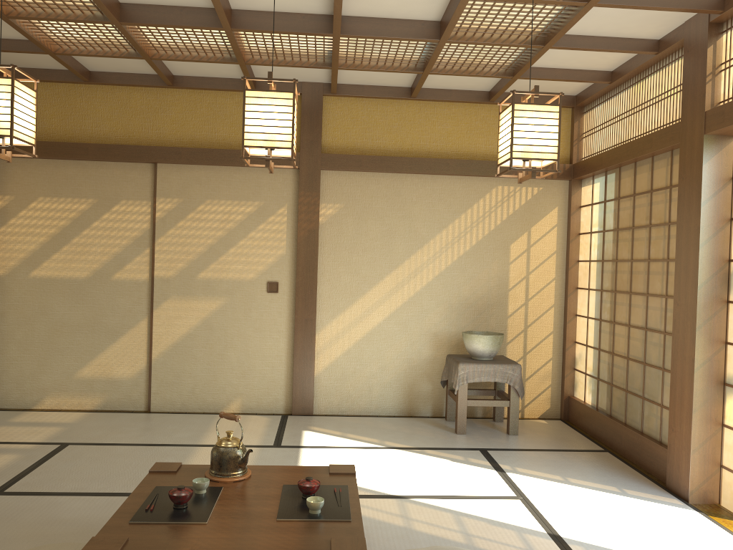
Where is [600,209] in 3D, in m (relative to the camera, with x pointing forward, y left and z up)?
(5.43, -2.00, 0.56)

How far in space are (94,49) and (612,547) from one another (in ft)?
15.8

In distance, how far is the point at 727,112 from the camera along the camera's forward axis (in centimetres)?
360

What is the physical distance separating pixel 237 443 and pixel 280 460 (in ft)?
4.78

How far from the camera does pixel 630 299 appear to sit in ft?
15.9

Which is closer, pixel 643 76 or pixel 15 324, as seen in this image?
pixel 643 76

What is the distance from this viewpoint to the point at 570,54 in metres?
4.74

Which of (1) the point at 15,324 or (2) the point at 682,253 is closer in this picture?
(2) the point at 682,253

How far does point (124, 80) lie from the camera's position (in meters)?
5.58

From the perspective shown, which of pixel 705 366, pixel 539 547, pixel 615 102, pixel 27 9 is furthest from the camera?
pixel 615 102

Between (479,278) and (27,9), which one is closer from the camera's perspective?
(27,9)

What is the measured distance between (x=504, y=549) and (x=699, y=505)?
1.52 metres

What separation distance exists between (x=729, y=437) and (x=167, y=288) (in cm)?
447

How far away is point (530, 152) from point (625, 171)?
2.60 meters

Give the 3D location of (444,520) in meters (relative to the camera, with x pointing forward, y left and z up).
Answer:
(3.45, -0.43, -1.33)

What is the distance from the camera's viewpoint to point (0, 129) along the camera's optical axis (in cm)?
264

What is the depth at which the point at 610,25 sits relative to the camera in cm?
415

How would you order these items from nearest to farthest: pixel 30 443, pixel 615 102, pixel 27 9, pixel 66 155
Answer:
pixel 27 9 → pixel 30 443 → pixel 615 102 → pixel 66 155

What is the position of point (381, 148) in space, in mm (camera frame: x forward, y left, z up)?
(5803, -141, 1155)

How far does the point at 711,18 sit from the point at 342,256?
333 cm

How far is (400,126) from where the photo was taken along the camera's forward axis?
5.81 m

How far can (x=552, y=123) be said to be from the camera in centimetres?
279

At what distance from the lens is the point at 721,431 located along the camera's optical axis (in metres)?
3.85
